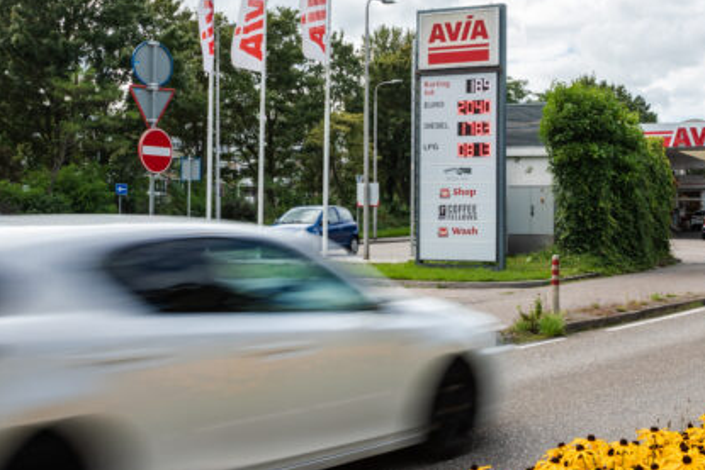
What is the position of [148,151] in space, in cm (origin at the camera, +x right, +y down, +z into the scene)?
(-250, -105, 1043)

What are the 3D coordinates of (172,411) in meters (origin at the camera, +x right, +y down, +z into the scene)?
(-0.79, 0.78, 3.82)

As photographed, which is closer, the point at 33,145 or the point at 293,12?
the point at 33,145

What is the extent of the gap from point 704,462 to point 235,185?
157 ft

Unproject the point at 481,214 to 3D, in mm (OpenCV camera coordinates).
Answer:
(3266, -513, 20208)

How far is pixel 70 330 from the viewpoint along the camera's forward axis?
356 cm

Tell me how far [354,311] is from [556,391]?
3061 millimetres

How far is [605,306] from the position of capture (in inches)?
497

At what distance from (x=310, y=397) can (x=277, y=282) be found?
633mm

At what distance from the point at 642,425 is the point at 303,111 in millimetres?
46302

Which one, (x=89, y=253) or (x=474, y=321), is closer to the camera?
(x=89, y=253)

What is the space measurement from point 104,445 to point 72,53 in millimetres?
39243

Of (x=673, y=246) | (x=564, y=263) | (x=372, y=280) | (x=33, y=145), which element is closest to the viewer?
(x=372, y=280)

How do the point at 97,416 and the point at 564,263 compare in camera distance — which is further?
the point at 564,263

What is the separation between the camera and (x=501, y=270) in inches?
778

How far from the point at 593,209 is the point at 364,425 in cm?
1783

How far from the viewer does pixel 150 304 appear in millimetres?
3905

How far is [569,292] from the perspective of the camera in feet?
51.6

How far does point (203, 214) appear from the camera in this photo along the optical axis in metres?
40.5

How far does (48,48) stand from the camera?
3913cm

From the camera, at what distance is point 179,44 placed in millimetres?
45364

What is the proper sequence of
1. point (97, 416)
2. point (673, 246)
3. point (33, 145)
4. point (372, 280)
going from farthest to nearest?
point (33, 145) > point (673, 246) > point (372, 280) > point (97, 416)

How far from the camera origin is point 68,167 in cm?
3883
